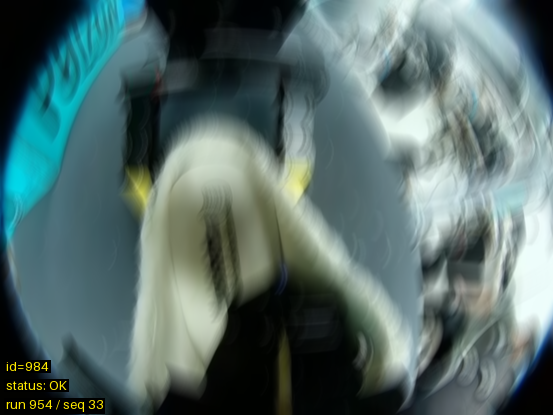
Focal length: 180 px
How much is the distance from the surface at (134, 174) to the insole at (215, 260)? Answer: 7.1 centimetres
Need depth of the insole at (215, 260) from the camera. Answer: 10.0 centimetres
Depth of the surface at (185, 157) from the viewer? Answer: 9.5 centimetres
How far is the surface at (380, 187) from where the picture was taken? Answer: 18.8 centimetres
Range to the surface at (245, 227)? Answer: 10.6 centimetres
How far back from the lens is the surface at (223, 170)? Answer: 10.3 centimetres
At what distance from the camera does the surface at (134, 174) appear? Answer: 7.8 centimetres
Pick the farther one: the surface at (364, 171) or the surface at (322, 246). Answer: The surface at (364, 171)
